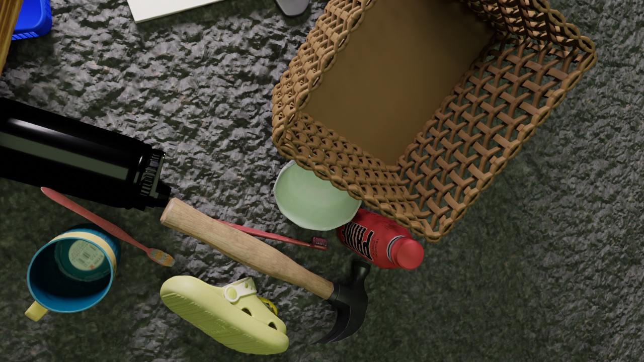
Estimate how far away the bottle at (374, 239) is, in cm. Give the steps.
Edge pixels: (349, 222), (419, 265)
Actual span ≈ 10.9 cm
Span in pixels = √((419 - 349)² + (265 - 222)²) = 82 px
Focal length ≈ 460 px
Distance = focal length · actual span / span in pixels = 460 · 10.9 / 82 = 61.1 cm
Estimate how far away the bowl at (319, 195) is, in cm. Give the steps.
Edge pixels: (277, 176), (352, 219)
Actual span ≈ 11.7 cm
Span in pixels = √((352 - 277)² + (219 - 176)²) = 86 px
Distance = focal length · actual span / span in pixels = 460 · 11.7 / 86 = 62.6 cm
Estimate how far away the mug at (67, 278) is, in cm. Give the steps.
Edge pixels: (75, 225), (75, 312)
Actual span ≈ 10.1 cm
Span in pixels = 312 - 225 = 87 px
Distance = focal length · actual span / span in pixels = 460 · 10.1 / 87 = 53.4 cm
